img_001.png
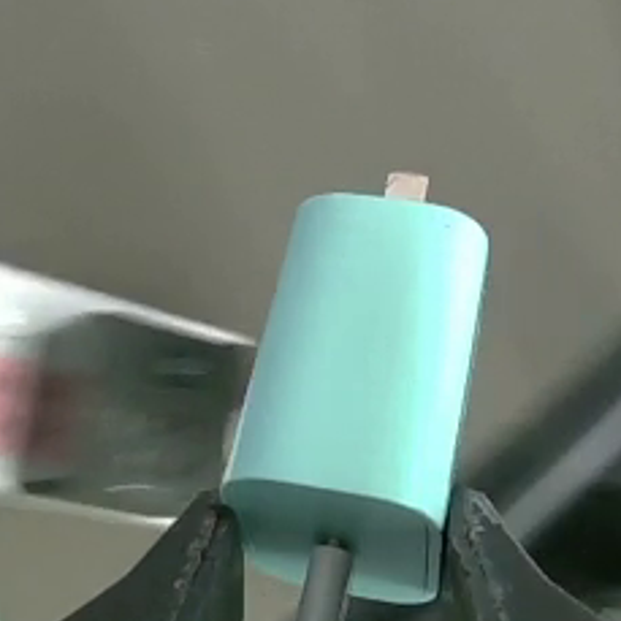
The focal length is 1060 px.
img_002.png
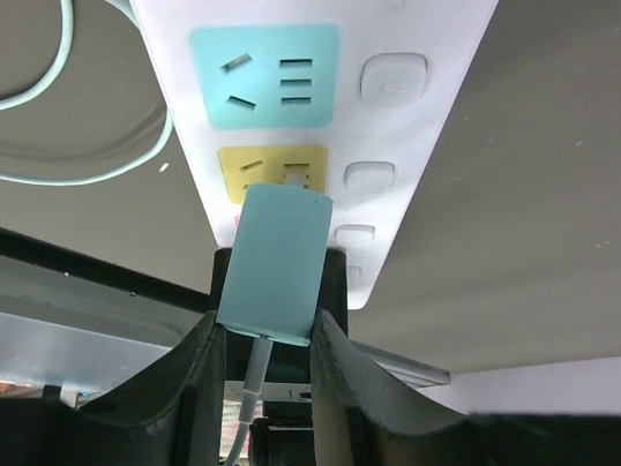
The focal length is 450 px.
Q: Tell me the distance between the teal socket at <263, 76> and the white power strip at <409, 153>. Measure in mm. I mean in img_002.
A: 53 mm
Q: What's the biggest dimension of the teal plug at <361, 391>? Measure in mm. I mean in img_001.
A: 44 mm
